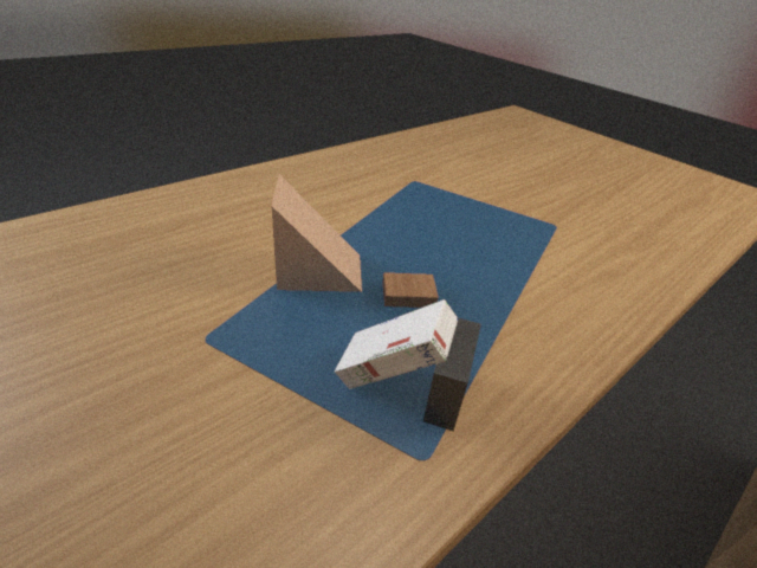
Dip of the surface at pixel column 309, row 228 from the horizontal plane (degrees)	48
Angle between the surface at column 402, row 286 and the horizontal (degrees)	0
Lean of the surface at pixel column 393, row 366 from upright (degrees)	0
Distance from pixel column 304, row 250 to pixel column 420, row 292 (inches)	6.0
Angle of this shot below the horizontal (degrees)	37
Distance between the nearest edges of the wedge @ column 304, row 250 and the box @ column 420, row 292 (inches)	1.1
